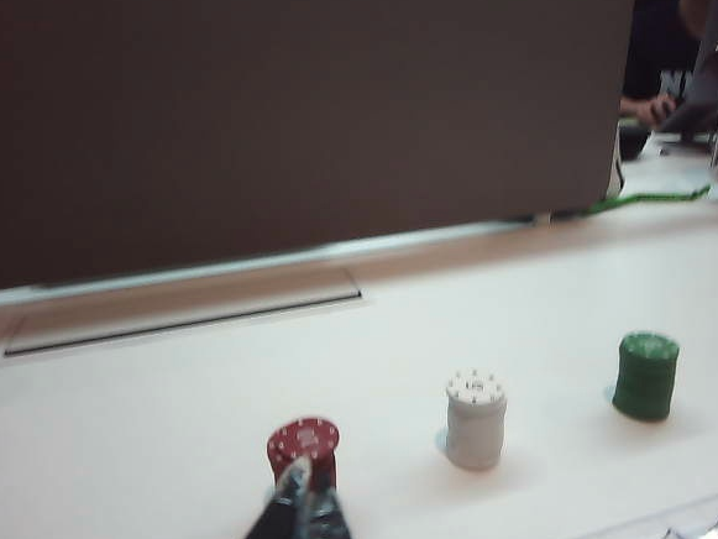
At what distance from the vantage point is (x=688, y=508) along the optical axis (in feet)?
1.14

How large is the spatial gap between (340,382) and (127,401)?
182mm

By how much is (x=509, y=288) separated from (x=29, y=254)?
21.82 inches

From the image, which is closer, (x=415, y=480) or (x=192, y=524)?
(x=192, y=524)

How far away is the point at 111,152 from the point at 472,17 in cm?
45.0

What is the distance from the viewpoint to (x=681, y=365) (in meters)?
0.49

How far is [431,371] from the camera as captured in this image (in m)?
0.50

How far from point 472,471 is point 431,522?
2.09 inches

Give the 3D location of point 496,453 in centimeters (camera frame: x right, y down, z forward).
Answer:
(9.4, 12.6, 38.6)

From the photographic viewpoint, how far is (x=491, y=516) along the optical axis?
35.1 centimetres

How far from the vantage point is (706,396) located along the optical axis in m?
0.45

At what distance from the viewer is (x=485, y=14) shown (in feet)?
2.23

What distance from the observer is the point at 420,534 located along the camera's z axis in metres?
0.34

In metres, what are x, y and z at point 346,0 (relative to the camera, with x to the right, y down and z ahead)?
(-0.014, -0.302, 0.633)

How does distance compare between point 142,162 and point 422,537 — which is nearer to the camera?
point 422,537

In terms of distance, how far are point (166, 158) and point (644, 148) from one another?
1077mm

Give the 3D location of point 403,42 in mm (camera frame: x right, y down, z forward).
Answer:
(53, -269, 668)

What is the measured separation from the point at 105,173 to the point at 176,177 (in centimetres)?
7.5

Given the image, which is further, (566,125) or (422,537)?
(566,125)

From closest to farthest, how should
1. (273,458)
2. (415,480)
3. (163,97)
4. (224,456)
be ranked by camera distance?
(273,458) < (415,480) < (224,456) < (163,97)

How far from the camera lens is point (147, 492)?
384mm

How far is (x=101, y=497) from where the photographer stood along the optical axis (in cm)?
38.1

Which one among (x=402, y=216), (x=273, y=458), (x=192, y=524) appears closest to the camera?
(x=273, y=458)
